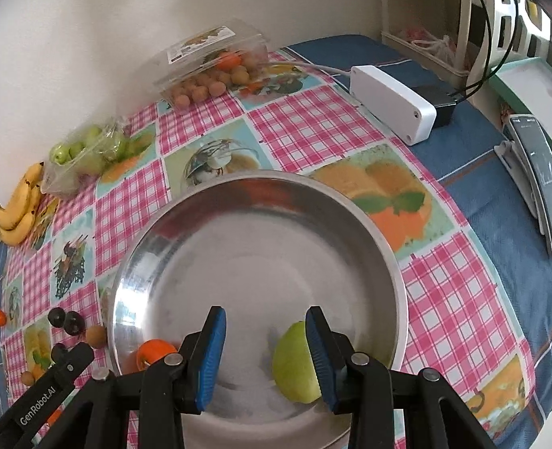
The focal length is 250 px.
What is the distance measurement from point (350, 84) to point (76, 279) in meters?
0.43

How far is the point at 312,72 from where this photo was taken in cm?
32.1

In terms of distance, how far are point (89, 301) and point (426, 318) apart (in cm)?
33.9

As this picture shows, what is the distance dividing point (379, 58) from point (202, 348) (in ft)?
1.55

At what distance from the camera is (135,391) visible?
0.06 meters

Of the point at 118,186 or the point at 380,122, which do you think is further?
the point at 118,186

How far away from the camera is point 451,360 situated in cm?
13.0

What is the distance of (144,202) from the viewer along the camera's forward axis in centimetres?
26.1

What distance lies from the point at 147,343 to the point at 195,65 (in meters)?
0.33

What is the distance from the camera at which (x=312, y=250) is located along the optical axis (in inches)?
7.60

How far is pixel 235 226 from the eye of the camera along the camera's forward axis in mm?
216

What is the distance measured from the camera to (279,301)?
18.2 centimetres

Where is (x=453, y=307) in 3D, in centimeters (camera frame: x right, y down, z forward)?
(14.2, 6.1, 14.8)

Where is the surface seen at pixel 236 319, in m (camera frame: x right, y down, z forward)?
(-0.031, 0.074, 0.181)

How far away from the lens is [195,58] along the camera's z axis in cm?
26.7

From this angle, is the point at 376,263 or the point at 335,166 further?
the point at 335,166

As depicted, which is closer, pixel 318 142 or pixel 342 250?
pixel 342 250
